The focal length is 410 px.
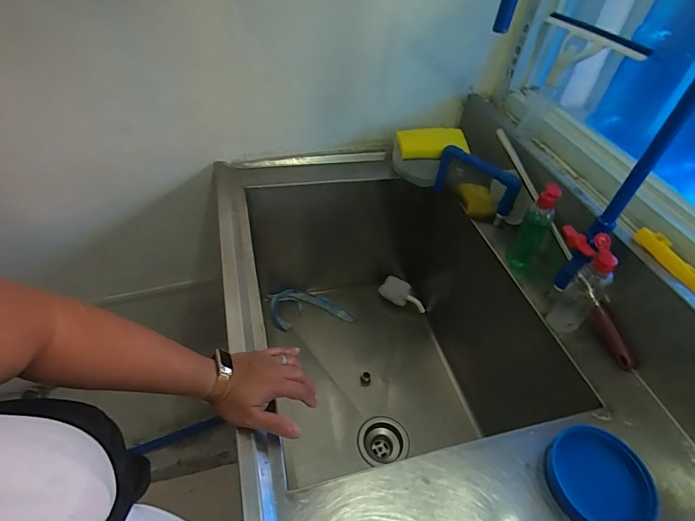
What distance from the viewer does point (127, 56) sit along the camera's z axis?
0.667 metres

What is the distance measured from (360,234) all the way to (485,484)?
0.660 meters

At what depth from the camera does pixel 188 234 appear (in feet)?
3.531

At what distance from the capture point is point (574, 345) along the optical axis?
68.9 centimetres

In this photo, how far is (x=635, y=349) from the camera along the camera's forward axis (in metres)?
0.641

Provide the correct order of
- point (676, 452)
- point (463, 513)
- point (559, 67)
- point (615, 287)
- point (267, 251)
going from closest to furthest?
point (463, 513), point (676, 452), point (615, 287), point (559, 67), point (267, 251)

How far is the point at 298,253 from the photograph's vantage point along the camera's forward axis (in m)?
1.043

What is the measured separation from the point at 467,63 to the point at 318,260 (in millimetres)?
621

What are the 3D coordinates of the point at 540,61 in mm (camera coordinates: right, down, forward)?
(425, -437, 892)

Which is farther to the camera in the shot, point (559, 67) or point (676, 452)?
point (559, 67)

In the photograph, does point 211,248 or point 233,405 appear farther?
point 211,248

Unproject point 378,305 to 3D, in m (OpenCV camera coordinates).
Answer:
(0.088, 0.127, 1.161)

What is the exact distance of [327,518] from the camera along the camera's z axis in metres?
0.459

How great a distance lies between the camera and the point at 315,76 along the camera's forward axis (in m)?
0.845

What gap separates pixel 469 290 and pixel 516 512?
2.221ft

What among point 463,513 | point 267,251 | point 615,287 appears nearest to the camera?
point 463,513

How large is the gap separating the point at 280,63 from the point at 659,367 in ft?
2.693

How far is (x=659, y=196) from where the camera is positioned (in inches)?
26.06

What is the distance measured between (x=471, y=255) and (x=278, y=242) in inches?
19.88

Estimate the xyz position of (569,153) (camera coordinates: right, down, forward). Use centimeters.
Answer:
(44.7, -21.7, 81.6)

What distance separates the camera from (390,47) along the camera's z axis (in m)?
0.824

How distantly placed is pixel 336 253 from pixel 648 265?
0.672 meters

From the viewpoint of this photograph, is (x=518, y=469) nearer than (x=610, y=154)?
Yes
